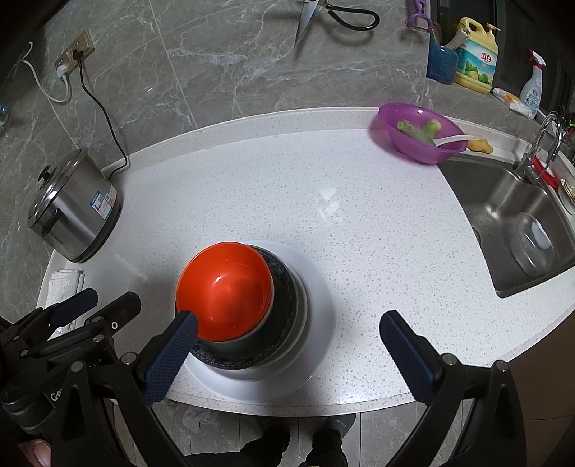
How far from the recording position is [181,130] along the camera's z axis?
0.480 m

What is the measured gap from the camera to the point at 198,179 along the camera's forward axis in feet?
1.519

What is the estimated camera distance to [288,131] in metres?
0.504

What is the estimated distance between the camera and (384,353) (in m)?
0.239

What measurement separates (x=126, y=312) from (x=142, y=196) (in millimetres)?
477

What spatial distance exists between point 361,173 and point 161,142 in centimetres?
52.5

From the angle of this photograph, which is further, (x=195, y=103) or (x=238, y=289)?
(x=195, y=103)

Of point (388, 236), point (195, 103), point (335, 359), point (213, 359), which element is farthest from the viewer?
point (195, 103)

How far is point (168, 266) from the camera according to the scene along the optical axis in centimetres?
34.9

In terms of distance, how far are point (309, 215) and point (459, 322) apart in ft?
0.975

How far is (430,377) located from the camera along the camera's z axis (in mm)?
57

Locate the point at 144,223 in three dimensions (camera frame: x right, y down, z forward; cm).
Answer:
(-32.3, -5.7, 41.9)

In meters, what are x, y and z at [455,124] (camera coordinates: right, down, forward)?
(0.420, -0.313, 0.369)

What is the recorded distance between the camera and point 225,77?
37.4cm

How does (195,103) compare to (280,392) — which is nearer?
(280,392)

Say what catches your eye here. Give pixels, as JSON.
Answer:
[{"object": "yellow dish soap bottle", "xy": [477, 56]}]

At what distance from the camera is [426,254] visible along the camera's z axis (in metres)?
0.300

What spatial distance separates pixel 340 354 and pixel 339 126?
51.1 centimetres
